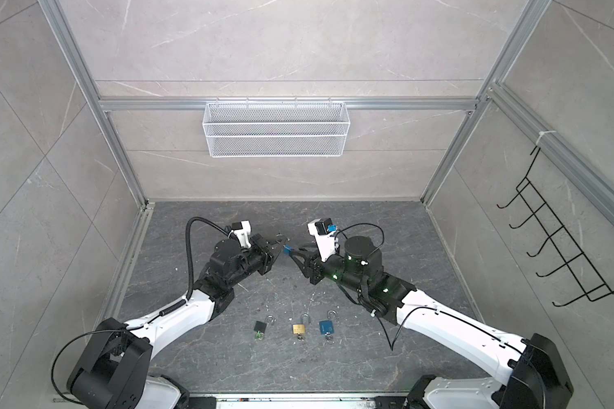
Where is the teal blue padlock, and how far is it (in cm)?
(326, 326), 88.7 cm
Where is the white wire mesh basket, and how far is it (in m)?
(227, 135), 0.956 m
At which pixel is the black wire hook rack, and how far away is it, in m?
(593, 287), 0.592 m
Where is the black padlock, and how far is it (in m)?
(259, 327), 0.883 m
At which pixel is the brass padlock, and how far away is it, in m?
(300, 328), 0.896 m
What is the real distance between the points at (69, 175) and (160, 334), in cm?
59.9
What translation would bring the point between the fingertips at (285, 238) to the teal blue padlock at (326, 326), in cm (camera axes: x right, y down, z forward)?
12.7, 26.4, 9.3
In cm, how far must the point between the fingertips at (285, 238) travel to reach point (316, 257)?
13.3
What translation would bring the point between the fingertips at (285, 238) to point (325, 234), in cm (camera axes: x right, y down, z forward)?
8.1, -1.6, -14.7
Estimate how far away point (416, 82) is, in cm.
90.4
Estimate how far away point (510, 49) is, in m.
0.815
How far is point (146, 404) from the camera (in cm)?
54.0
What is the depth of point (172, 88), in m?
0.911
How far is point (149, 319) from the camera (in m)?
0.499
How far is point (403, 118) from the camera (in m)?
0.994
